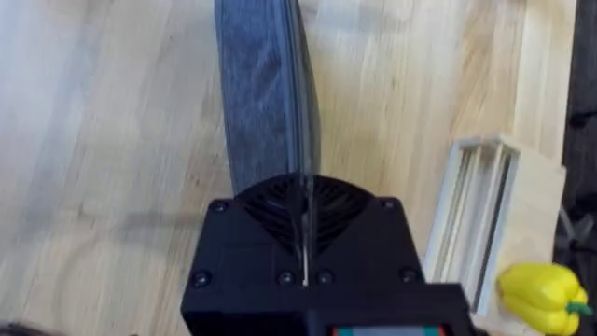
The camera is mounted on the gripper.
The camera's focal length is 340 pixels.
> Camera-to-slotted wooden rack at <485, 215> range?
Depth: 33.4 centimeters.
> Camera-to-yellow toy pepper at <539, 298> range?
Depth: 28.5 centimeters.
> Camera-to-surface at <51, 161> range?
Depth: 28.0 centimeters.
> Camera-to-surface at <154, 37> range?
Depth: 31.0 centimeters.
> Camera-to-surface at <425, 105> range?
Depth: 38.9 centimeters.
